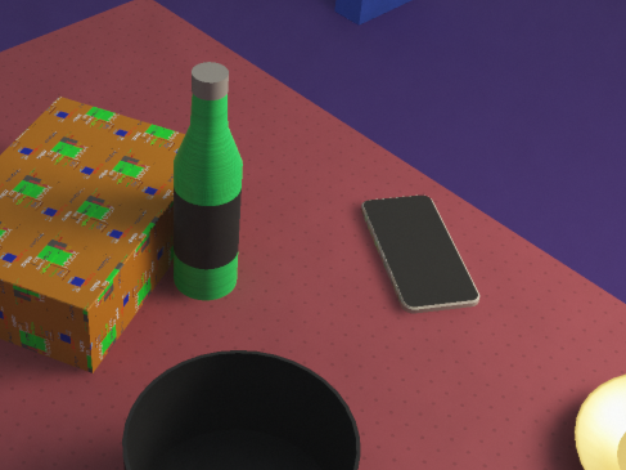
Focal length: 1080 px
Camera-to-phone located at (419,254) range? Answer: roughly 105.8 cm
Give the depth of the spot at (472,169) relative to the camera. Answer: roughly 247.6 cm
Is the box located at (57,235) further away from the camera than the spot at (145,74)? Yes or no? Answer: no
